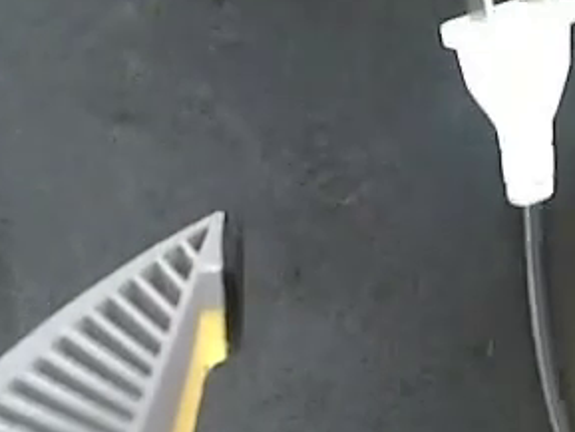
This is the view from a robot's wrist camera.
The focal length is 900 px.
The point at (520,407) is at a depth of 20 centimeters.
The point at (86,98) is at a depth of 17 centimeters.
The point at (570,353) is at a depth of 19 centimeters.
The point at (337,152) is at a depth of 18 centimeters.
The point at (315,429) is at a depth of 20 centimeters.
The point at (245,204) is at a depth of 18 centimeters.
